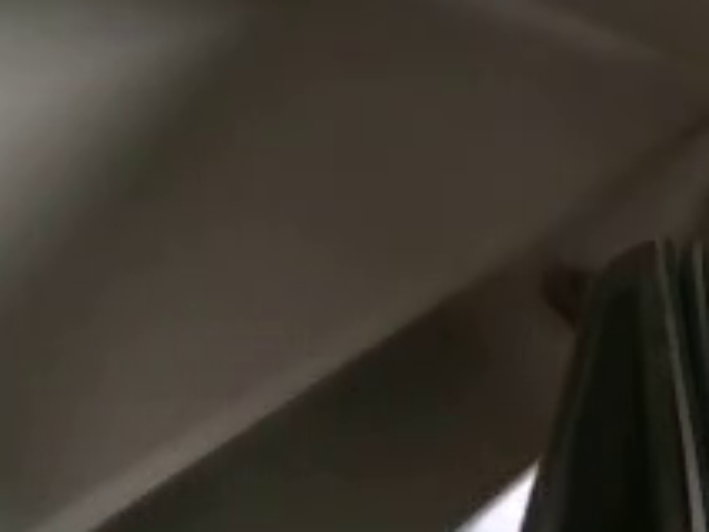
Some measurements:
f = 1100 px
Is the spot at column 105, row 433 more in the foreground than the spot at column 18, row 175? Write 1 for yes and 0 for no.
1
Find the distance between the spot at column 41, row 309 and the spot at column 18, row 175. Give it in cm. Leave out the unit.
6
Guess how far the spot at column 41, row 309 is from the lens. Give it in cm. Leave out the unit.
34
